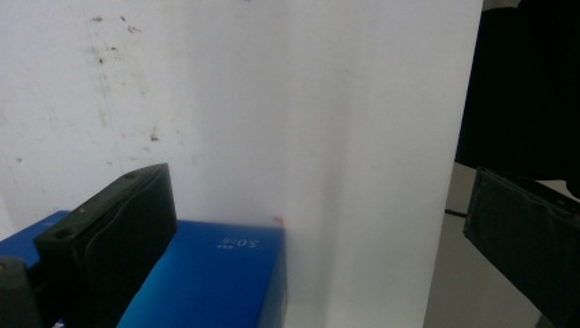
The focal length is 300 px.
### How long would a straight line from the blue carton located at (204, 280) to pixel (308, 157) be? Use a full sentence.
The distance separating the blue carton located at (204, 280) and pixel (308, 157) is roughly 12.6cm.

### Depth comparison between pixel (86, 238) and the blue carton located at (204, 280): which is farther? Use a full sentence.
Comparing how far pixel (86, 238) and the blue carton located at (204, 280) are from the camera, the farther is the blue carton located at (204, 280).

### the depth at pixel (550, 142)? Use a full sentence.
The range from the camera to pixel (550, 142) is 32.7cm.

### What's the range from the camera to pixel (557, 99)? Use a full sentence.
The camera is separated from pixel (557, 99) by 29.6cm.

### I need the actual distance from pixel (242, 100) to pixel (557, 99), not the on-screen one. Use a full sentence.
In the real scene, pixel (242, 100) and pixel (557, 99) are separated by 31.2cm, point to point.

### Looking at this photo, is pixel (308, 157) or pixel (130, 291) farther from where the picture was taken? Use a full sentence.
In this photo, of pixel (308, 157) and pixel (130, 291), the more distant one is pixel (308, 157).

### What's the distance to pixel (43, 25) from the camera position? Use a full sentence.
The estimated depth of pixel (43, 25) from the camera is 24.4cm.

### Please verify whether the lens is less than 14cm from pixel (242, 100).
no

